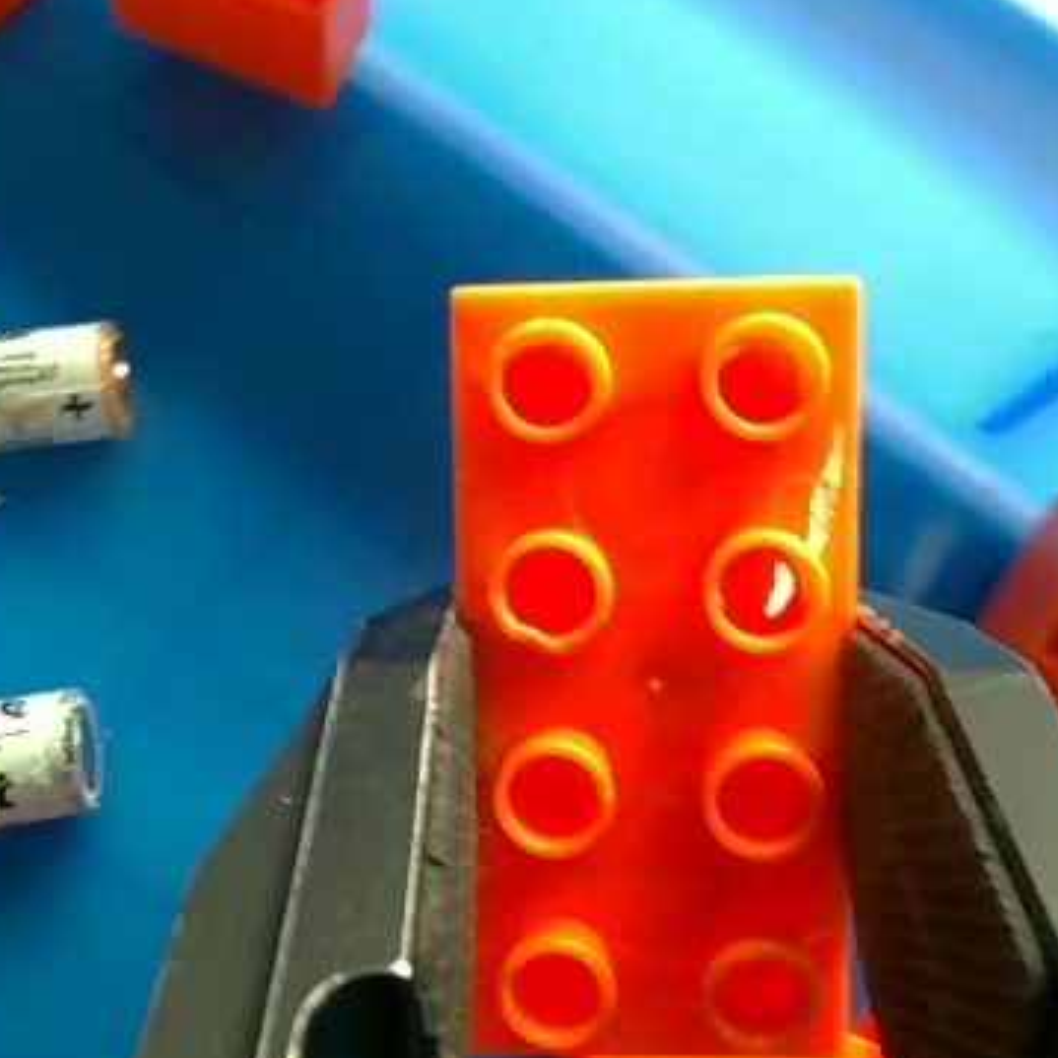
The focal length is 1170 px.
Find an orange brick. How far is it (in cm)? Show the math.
Position in the image: (651, 432)
Endpoints: (656, 285), (656, 1053)
Size in pixels = 1053 - 285 = 768 px
Physical size ≈ 5.9 cm
Depth = focal length × physical size / size in pixels = 1170 × 5.9 / 768 = 9.0 cm
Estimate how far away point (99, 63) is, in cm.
15.5
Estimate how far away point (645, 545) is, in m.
0.088
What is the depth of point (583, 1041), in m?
0.089
